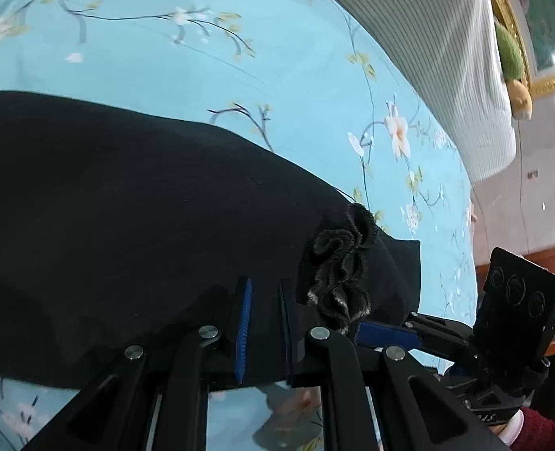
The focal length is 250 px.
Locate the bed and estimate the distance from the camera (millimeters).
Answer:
[199, 69], 166 millimeters

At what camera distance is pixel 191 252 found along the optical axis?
12.7 centimetres

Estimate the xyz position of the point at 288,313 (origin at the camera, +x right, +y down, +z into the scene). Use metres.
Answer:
(0.005, 0.034, 0.092)

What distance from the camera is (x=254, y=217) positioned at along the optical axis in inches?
5.87

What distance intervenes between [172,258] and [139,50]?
165mm

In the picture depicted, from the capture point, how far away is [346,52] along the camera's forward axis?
289 millimetres

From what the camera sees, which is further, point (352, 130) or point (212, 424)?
point (352, 130)

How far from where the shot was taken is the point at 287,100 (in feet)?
0.699

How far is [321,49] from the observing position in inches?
9.94

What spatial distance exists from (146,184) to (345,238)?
136 mm

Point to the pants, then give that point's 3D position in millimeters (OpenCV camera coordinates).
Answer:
(119, 213), at (-81, -6, 108)

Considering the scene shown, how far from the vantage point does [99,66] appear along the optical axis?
0.114m

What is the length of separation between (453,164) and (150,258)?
2.650ft

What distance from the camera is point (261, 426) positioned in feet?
0.485

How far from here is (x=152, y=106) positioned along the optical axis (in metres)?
0.141

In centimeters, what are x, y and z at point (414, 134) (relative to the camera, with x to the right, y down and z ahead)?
(29.6, -19.1, 44.2)

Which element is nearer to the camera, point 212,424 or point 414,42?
point 212,424

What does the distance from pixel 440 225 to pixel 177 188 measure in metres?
0.553

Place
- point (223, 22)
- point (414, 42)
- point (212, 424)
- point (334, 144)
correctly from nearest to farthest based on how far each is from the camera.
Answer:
point (212, 424), point (223, 22), point (334, 144), point (414, 42)
